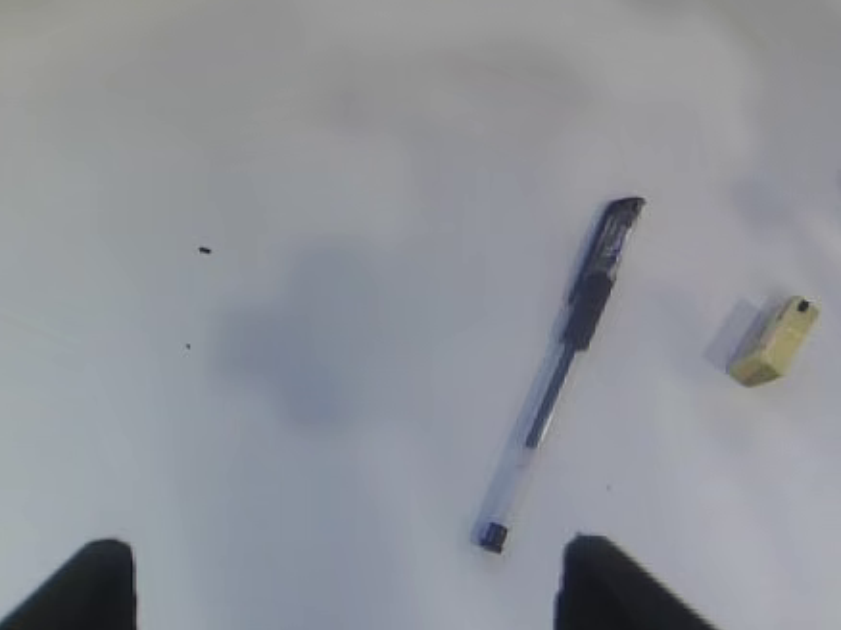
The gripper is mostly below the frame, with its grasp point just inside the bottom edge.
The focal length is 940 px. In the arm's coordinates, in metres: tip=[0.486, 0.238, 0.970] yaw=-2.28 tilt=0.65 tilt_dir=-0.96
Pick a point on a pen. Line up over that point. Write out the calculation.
Pen: pixel (596, 277)
Spot straight below the gripper: (224, 603)
Gap right in the picture ~ 0.134 m
Gap up in the picture ~ 0.120 m
Picture right, in the arm's axes = (cos(yaw), sin(yaw)) = (cos(-2.28), sin(-2.28)) = (-0.651, -0.759)
Picture up, in the arm's axes = (-sin(yaw), cos(yaw)) = (0.759, -0.651)
Move = gap right * picture right + gap up * picture up = 0.134 * (-0.651, -0.759) + 0.120 * (0.759, -0.651) = (0.004, -0.180) m
New position = tip + move = (0.486, 0.238) + (0.004, -0.180) = (0.490, 0.058) m
Distance to move = sqrt(0.004**2 + (-0.180)**2) = 0.180 m
Lined up before moving (within 0.02 m)? 0.180 >= 0.02, so no
